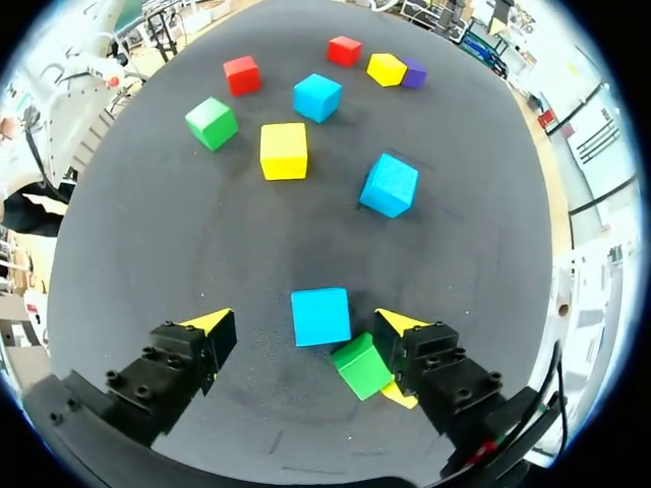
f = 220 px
camera depth of the spot at (466, 367) = 51 millimetres
camera depth of the spot at (341, 235) = 150 millimetres
camera depth of the spot at (193, 343) = 66 millimetres
camera depth of the tilted green cube located at (363, 364) = 104 millimetres
camera depth of the spot at (458, 167) = 175 millimetres
camera depth of the spot at (152, 100) = 173 millimetres
range the tilted green cube located at (363, 364) to the spot at (352, 89) = 243 millimetres
distance from camera to the spot at (394, 406) = 123 millimetres
